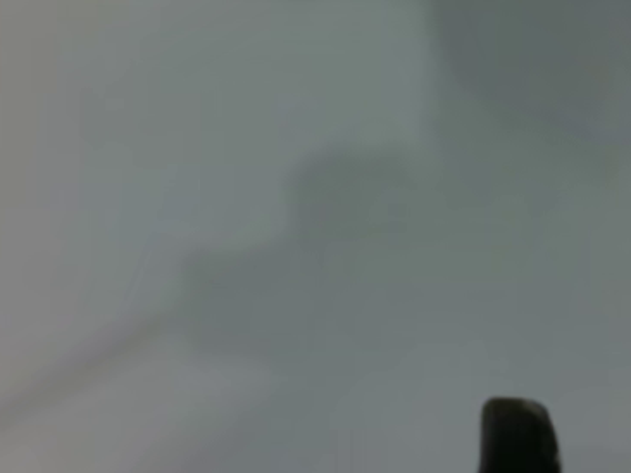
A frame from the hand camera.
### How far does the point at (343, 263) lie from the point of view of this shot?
Approximately 8.9 inches.

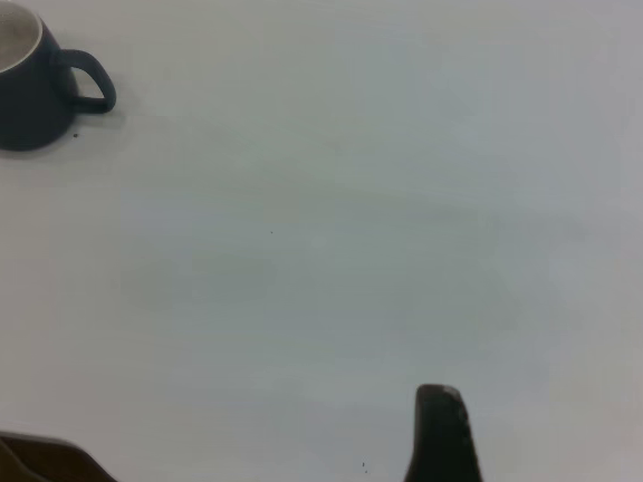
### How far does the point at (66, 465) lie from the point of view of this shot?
Approximately 17.5 inches.

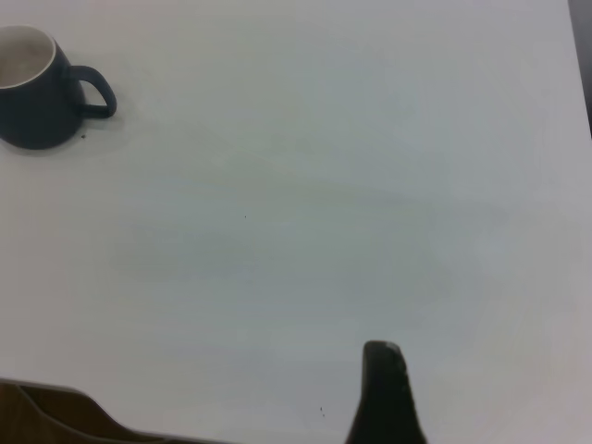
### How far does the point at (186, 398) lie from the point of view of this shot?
Approximately 17.7 inches.

